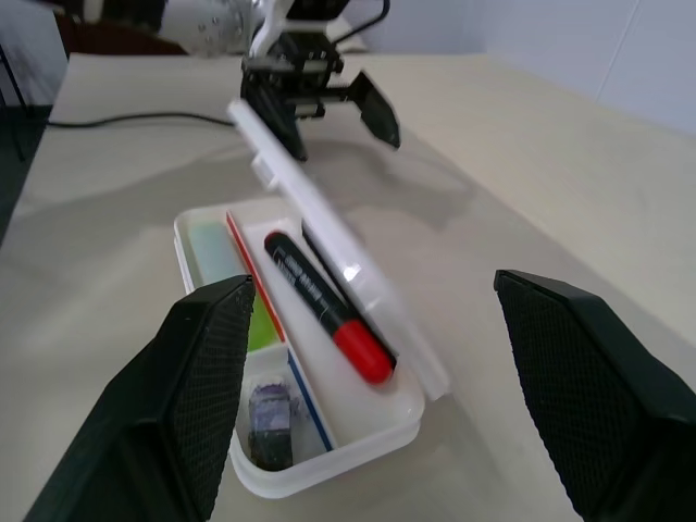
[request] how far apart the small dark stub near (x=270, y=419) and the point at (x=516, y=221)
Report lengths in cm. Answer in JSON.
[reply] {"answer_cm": 26.8}
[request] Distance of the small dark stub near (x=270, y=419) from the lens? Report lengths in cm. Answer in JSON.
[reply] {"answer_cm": 16.9}
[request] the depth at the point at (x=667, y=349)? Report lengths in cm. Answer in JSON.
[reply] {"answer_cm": 24.6}
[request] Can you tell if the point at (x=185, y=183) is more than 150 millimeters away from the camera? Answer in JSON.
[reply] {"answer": true}
